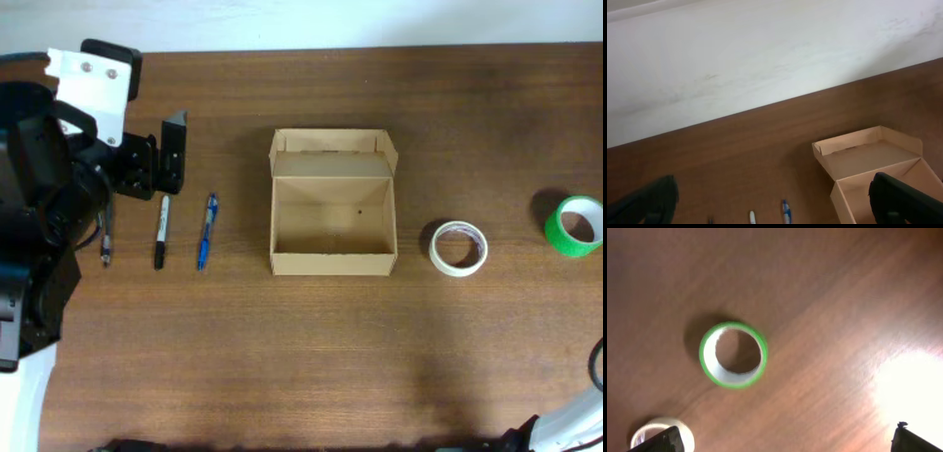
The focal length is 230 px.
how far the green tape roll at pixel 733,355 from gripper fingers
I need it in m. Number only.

0.280

